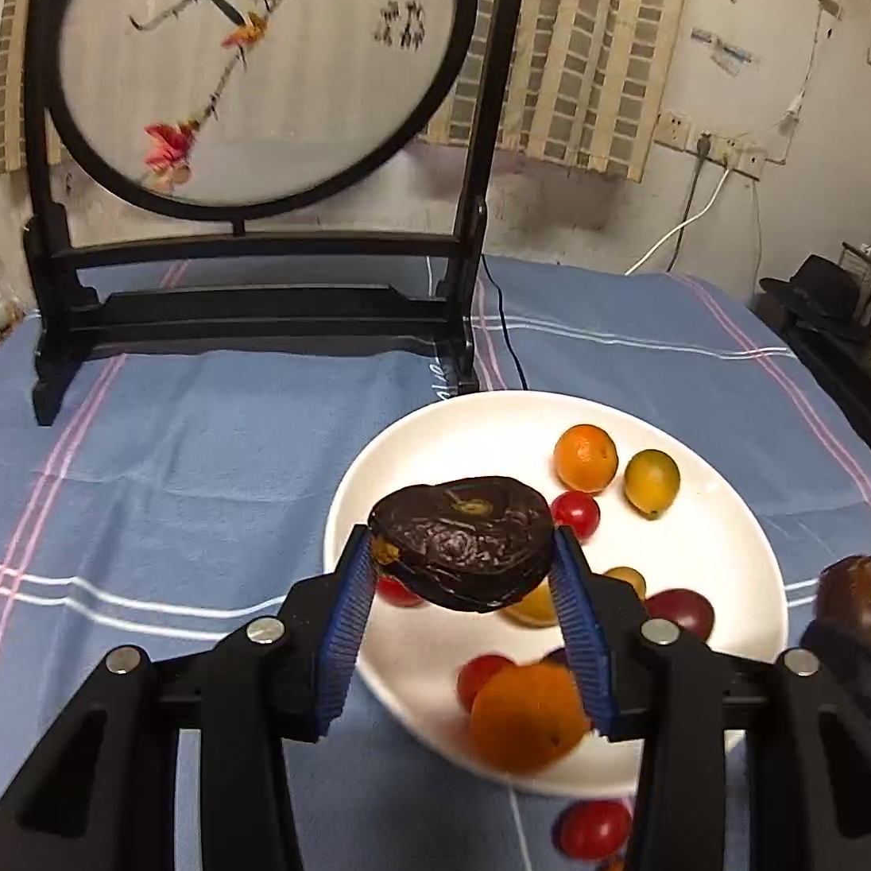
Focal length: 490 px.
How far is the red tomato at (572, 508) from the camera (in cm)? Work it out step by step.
Real size: about 2.9 cm
Edge pixels: (556, 497), (597, 527)
Size in the image = sqrt((597 - 556)^2 + (527 - 497)^2) = 51 px
Distance = focal length * real size / size in the image = 490 * 2.9 / 51 = 27.9 cm
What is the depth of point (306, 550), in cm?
24.2
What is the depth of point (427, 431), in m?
0.296
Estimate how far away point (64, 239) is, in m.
0.276
